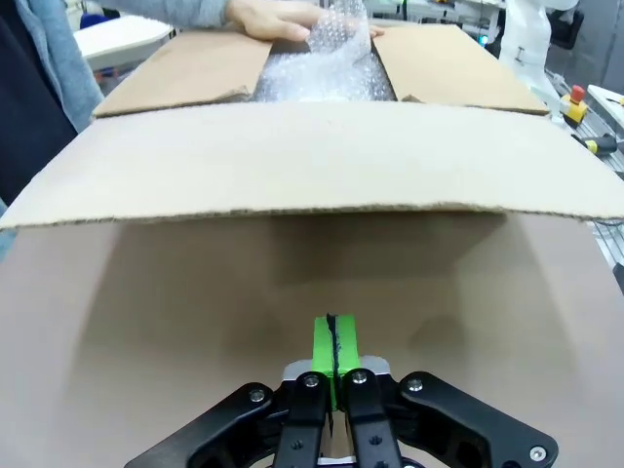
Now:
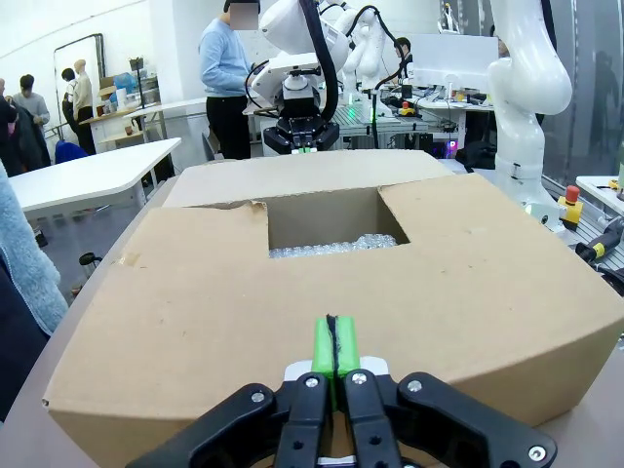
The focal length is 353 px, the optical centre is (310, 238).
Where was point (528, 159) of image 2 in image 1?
[533, 46]
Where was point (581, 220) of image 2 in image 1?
[584, 122]
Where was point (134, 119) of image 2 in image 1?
out of view
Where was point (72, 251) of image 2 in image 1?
hidden
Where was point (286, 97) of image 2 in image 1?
out of view
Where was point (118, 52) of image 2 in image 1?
out of view
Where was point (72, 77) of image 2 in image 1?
out of view
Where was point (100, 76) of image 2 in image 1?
out of view
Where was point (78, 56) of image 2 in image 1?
out of view
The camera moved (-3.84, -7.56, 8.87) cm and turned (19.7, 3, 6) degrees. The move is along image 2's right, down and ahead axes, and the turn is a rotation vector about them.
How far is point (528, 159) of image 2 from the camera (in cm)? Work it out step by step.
Match in image 1: (533, 46)
Lens distortion: too large to triangulate
Depth ≈ 61.2 cm
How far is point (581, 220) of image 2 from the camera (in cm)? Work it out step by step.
Match in image 1: (584, 122)
Lens distortion: too large to triangulate
Depth ≈ 75.5 cm
